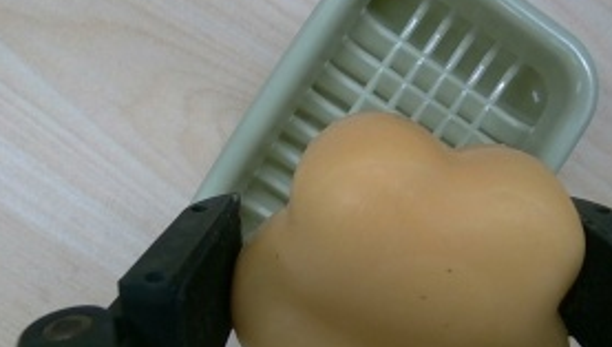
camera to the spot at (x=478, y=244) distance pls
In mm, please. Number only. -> 71
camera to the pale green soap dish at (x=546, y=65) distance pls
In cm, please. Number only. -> 14.4
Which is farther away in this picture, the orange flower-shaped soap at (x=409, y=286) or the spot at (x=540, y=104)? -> spot at (x=540, y=104)
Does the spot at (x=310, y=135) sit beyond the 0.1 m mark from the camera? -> yes
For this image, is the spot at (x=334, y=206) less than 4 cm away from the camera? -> no
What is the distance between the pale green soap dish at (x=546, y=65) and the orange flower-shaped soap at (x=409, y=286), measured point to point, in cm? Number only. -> 10.6
